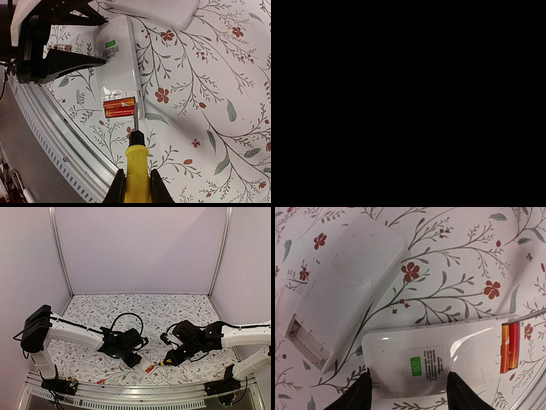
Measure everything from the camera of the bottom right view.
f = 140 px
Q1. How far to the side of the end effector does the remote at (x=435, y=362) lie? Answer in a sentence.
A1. Lining my fingers up with the remote at (x=435, y=362) takes a sideways move of 1.8 cm right.

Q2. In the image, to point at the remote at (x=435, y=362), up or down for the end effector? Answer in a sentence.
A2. In my own camera frame, to point at the remote at (x=435, y=362) I have to go up.

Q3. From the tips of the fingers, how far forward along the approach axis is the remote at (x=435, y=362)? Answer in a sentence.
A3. Along the tool axis, the remote at (x=435, y=362) sits beyond the tool tip by 0.7 cm.

